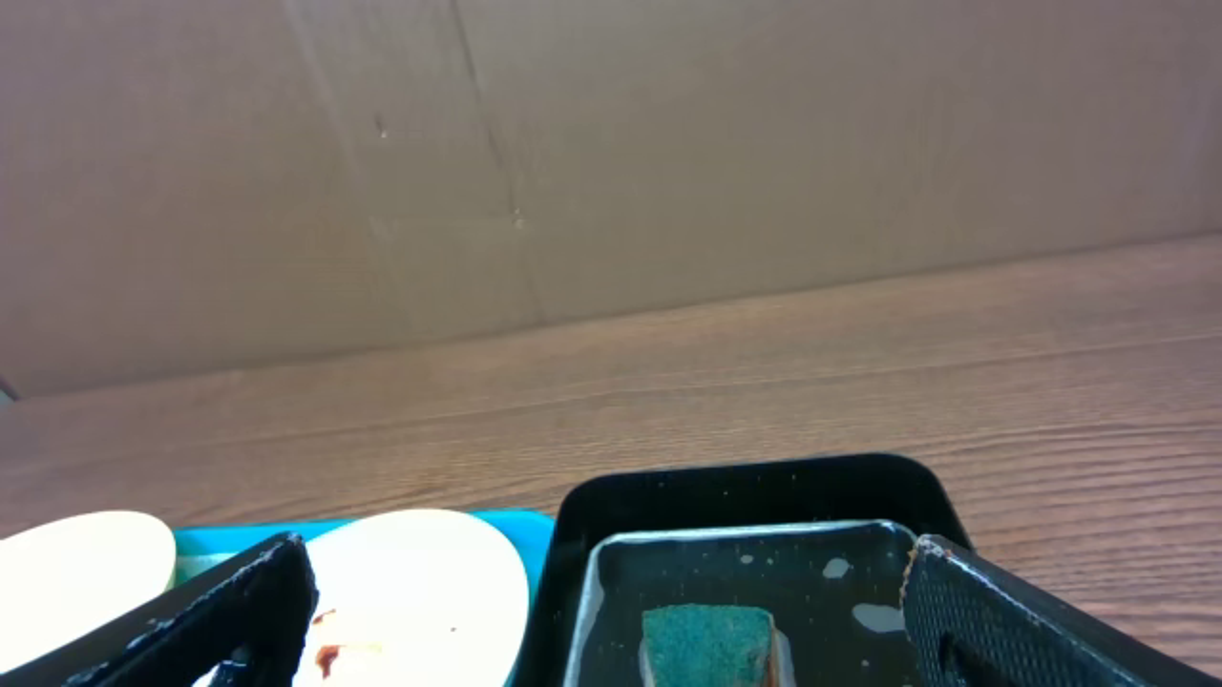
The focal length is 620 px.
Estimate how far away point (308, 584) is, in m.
0.10
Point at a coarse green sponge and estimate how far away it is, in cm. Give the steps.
Position in the image: (707, 640)
Edge pixels: (644, 645), (772, 645)
Apparent size = 772 − 644 = 128 px
True size ≈ 5.1 cm
Depth = focal length × true size / apparent size = 620 × 5.1 / 128 = 24.7 cm
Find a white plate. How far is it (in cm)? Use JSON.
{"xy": [417, 569], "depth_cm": 35.2}
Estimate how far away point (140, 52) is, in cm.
55.9
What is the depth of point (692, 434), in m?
0.43
